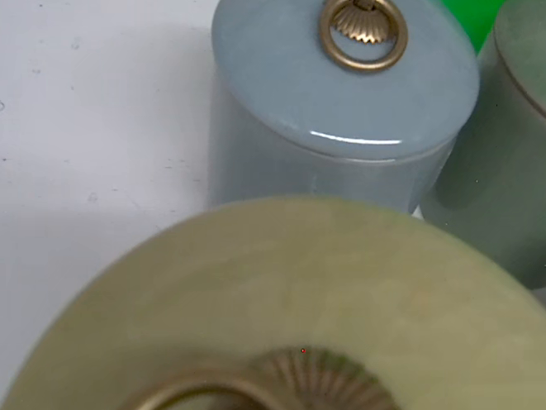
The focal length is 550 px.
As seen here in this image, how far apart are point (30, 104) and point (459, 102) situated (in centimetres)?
18.0

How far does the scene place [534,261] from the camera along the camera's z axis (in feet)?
0.669

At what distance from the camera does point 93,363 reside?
67 mm

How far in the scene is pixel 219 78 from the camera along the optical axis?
0.152 m

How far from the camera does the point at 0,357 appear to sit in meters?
0.186

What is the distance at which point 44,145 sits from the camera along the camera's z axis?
0.234 meters

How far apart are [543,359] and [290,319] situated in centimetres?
3.2

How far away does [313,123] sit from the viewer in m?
0.140

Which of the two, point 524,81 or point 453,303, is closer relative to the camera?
point 453,303

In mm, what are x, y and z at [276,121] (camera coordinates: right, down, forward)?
(1, -20, 142)

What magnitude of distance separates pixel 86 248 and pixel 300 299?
6.29 inches

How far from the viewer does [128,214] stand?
0.724 feet

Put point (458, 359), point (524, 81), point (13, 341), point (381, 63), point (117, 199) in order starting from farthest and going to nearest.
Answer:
1. point (117, 199)
2. point (13, 341)
3. point (524, 81)
4. point (381, 63)
5. point (458, 359)

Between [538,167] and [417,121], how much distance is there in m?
0.055

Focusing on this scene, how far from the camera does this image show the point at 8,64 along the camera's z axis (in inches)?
10.04

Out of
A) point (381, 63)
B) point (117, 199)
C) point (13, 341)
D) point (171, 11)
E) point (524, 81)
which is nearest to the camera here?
point (381, 63)

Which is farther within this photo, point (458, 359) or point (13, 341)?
point (13, 341)

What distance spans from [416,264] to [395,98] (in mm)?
79

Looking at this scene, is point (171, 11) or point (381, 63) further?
point (171, 11)

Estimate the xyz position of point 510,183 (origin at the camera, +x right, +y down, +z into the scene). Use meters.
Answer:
(0.081, -0.007, 0.184)

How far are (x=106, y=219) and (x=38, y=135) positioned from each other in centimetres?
4.9

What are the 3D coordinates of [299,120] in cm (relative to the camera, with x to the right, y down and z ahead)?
(0.7, -2.0, 14.1)

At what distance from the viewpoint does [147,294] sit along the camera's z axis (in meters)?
0.072
